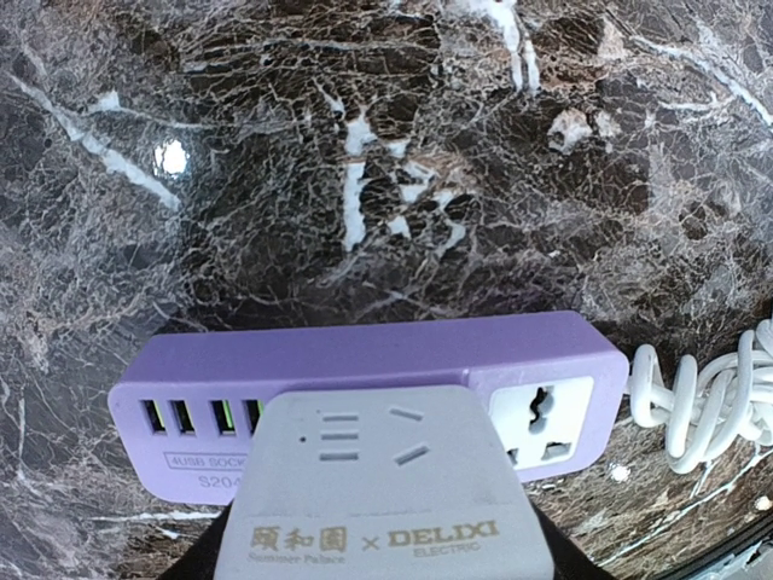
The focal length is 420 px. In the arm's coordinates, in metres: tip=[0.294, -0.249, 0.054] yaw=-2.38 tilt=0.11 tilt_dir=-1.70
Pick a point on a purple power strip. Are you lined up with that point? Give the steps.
Purple power strip: at (362, 363)
Spot straight below the gripper: (371, 396)
Gap right in the picture ≈ -0.003 m
Gap up in the picture ≈ 0.028 m
Picture right, in the arm's axes = (cos(yaw), sin(yaw)) = (cos(-2.38), sin(-2.38)) = (-0.724, -0.690)
Picture up, in the arm's axes = (-sin(yaw), cos(yaw)) = (0.690, -0.724)
Move = gap right × picture right + gap up × picture up = -0.003 × (-0.724, -0.690) + 0.028 × (0.690, -0.724) = (0.021, -0.018) m
New position = tip + move = (0.294, -0.249) + (0.021, -0.018) = (0.315, -0.267) m
Distance to move = √(0.021² + (-0.018)²) = 0.028 m
Lined up (within 0.02 m)? 0.028 ≥ 0.02, so no
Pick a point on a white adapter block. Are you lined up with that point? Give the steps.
White adapter block: at (381, 496)
Spot straight below the gripper: (371, 396)
Gap right in the picture ≈ -0.001 m
Gap up in the picture ≈ 0.023 m, after correcting for the viewing angle (in raw pixels, the point is below the landing spot)
Picture right, in the arm's axes = (cos(yaw), sin(yaw)) = (cos(-2.38), sin(-2.38)) = (-0.724, -0.690)
Picture up, in the arm's axes = (-sin(yaw), cos(yaw)) = (0.690, -0.724)
Move = gap right × picture right + gap up × picture up = -0.001 × (-0.724, -0.690) + 0.023 × (0.690, -0.724) = (0.017, -0.016) m
New position = tip + move = (0.294, -0.249) + (0.017, -0.016) = (0.311, -0.265) m
Distance to move = √(0.017² + (-0.016)²) = 0.023 m
Lined up (within 0.02 m)? 0.023 ≥ 0.02, so no
